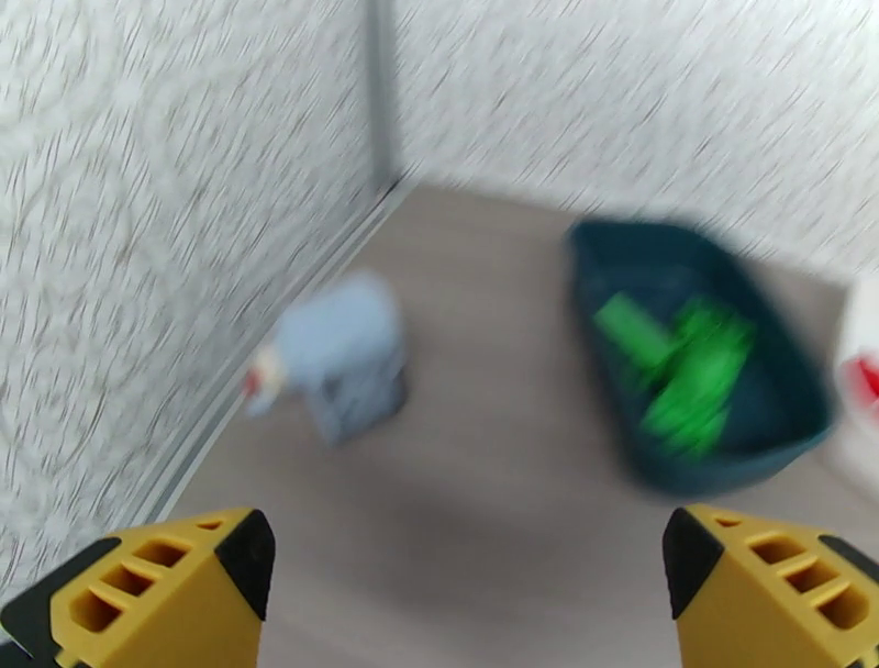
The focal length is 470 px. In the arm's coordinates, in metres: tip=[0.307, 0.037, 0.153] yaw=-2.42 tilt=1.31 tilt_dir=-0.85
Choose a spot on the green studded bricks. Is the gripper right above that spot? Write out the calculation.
Green studded bricks: pixel (682, 363)
Going straight down, the gripper lands at: (452, 640)
Gap right in the picture: about 0.154 m
Gap up in the picture: about 0.156 m
Picture right, in the arm's axes = (cos(yaw), sin(yaw)) = (cos(-2.42), sin(-2.42)) = (-0.751, -0.661)
Picture up, in the arm's axes = (-sin(yaw), cos(yaw)) = (0.661, -0.751)
Move = gap right * picture right + gap up * picture up = 0.154 * (-0.751, -0.661) + 0.156 * (0.661, -0.751) = (-0.013, -0.219) m
Target = tip + move = (0.307, 0.037) + (-0.013, -0.219) = (0.294, -0.182) m
Length of the move = sqrt((-0.013)^2 + (-0.219)^2) = 0.219 m
Lined up (within 0.02 m)? 0.219 >= 0.02, so no
